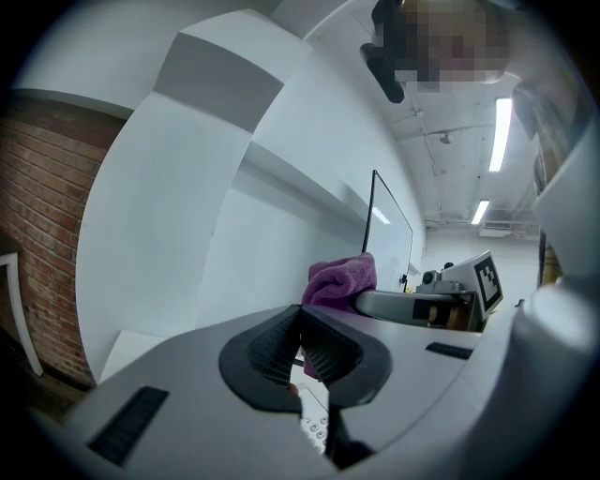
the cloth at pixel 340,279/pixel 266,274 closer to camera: the cloth at pixel 340,279
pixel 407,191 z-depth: 1942 mm
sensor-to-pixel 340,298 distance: 130 mm
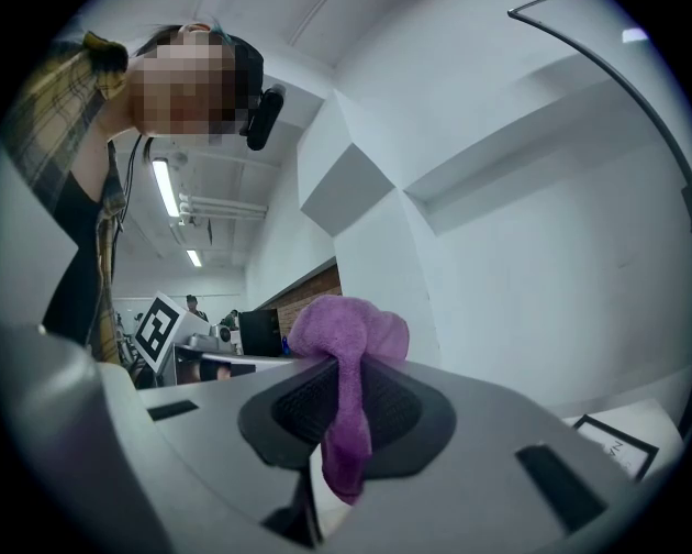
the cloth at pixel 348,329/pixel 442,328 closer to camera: the cloth at pixel 348,329
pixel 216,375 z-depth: 118 mm
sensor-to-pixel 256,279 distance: 3141 mm
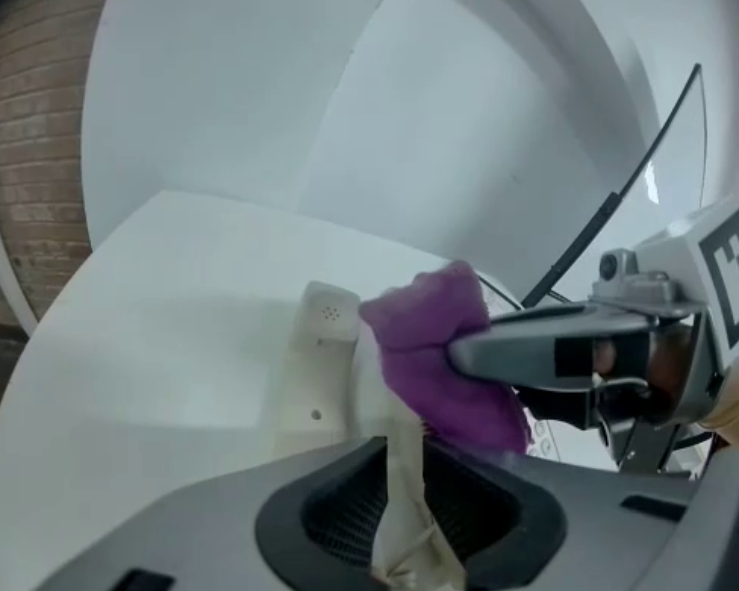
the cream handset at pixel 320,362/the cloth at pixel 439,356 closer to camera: the cloth
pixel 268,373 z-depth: 161 mm
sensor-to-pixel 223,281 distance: 215 mm
